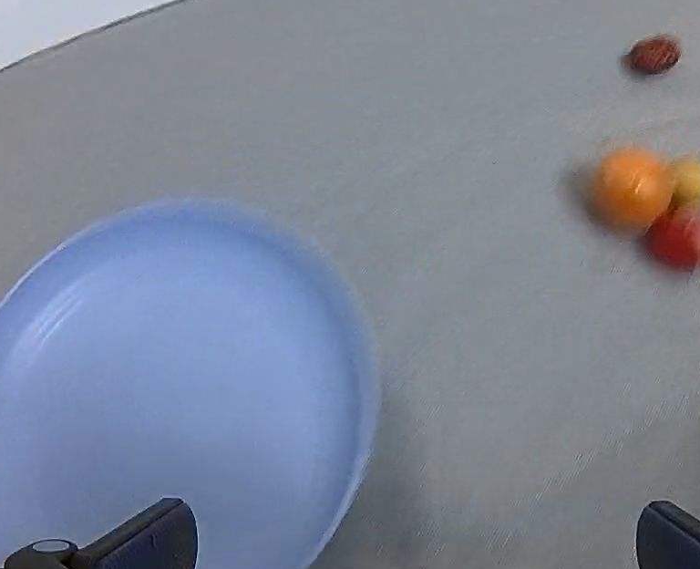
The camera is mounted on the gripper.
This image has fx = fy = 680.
<question>how far away is the grey cloth seen at (441, 98) from the camera in this shot
(Unit: inches)</question>
<answer>~14 inches</answer>
<question>What's the z-distance of the empty light blue plate seen at (149, 409) from the camera in inches?</question>
<answer>~11 inches</answer>
<question>Looking at this photo, what's the depth of the spot at pixel (55, 14) in inches?</question>
<answer>~18 inches</answer>
<question>Which is further into the scene, the spot at pixel (393, 50) or the spot at pixel (121, 318)?</question>
<answer>The spot at pixel (393, 50)</answer>
<question>Distance, the empty light blue plate seen at (149, 409) to the grey cloth seen at (441, 98) in inches?</question>
<answer>~9 inches</answer>
<question>From the camera, how far is the spot at pixel (622, 536) in inches?</question>
<answer>~9 inches</answer>
